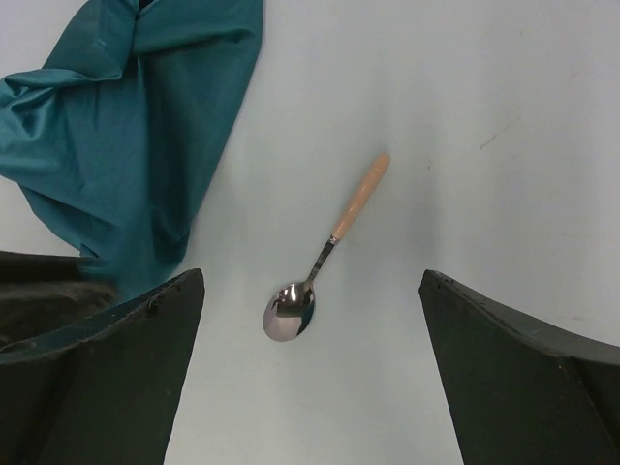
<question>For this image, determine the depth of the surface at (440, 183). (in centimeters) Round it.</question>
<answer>Approximately 28 centimeters.</answer>
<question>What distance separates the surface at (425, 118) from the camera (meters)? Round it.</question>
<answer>Approximately 0.29 meters.</answer>
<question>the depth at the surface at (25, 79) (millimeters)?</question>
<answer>Approximately 407 millimeters.</answer>
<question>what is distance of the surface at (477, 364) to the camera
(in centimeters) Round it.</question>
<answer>Approximately 10 centimeters.</answer>
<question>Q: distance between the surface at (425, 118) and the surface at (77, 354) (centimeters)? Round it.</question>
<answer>Approximately 28 centimeters.</answer>
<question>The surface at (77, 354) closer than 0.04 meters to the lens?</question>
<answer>No.</answer>
